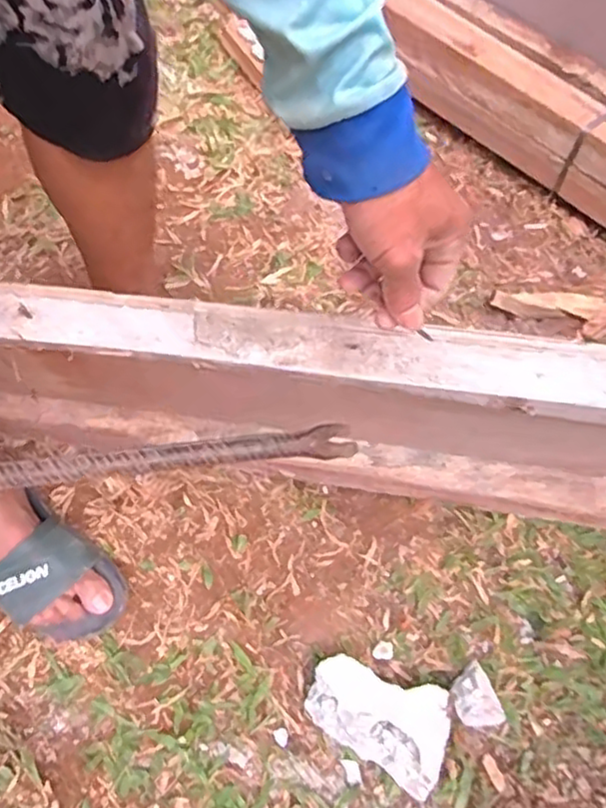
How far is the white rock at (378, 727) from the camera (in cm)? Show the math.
Edges: (304, 702), (445, 749)
Real size ≈ 15.0 cm
Apparent size = √((445 − 304)² + (749 − 702)²) = 149 px
Focal length ≈ 690 px
Distance from the camera = focal length × real size ÷ apparent size = 690 × 15.0 ÷ 149 = 69.5 cm
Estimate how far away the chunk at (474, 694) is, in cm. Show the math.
Edges: (467, 664), (498, 727)
Real size ≈ 7.2 cm
Apparent size = √((498 − 467)² + (727 − 664)²) = 70 px
Distance from the camera = focal length × real size ÷ apparent size = 690 × 7.2 ÷ 70 = 71.0 cm
